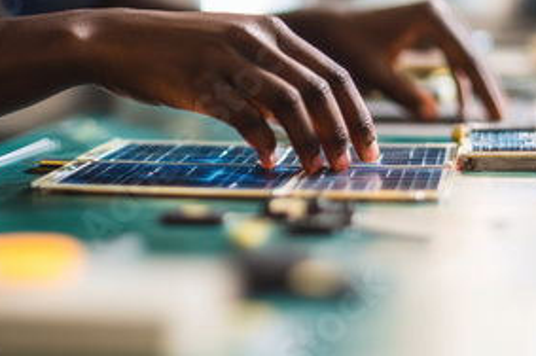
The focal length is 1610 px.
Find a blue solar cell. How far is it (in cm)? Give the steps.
Pixel: (283, 154)
Edge pixels: (101, 158), (446, 158)
Size in the image = 446 - 101 = 345 px
Actual size ~ 18.0 cm
Depth = focal length * actual size / size in the image = 1610 * 18.0 / 345 = 84.0 cm
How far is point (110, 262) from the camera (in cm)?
65.8
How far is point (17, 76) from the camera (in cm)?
75.0
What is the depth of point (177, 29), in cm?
74.3
